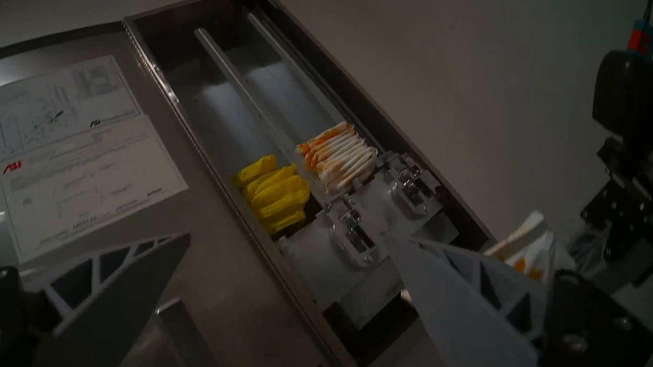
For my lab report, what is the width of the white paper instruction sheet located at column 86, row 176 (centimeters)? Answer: 20.2
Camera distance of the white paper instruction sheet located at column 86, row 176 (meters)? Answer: 0.354
